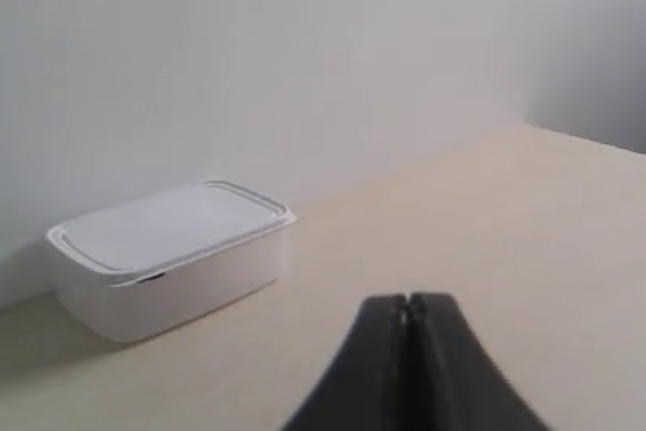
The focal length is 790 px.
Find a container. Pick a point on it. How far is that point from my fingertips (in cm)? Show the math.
Where the fingertips would meet: pixel (410, 352), depth ≈ 12.0 cm
Container: pixel (170, 257), depth ≈ 62.3 cm
Ahead = object depth − fingertip depth = 62.3 − 12.0 = 50.3 cm
Right of the fingertips ≈ -18.2 cm
Down from the fingertips ≈ 5.9 cm
Distance = √(ahead² + right² + down²) = √(50.3² + (-18.2)² + 5.9²) = 53.8 cm
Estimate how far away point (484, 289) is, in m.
0.701
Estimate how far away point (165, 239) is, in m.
0.650
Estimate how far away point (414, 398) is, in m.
0.100
